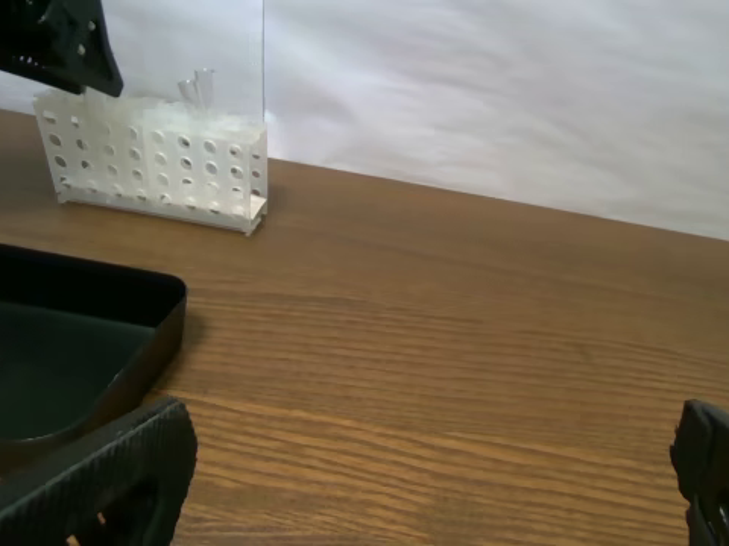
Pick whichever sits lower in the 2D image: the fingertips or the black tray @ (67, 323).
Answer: the fingertips
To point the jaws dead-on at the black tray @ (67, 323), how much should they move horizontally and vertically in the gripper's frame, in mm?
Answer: 244 mm to the left; 107 mm down
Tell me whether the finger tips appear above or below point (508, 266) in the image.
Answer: below
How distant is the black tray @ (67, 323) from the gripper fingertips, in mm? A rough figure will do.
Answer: 329 mm
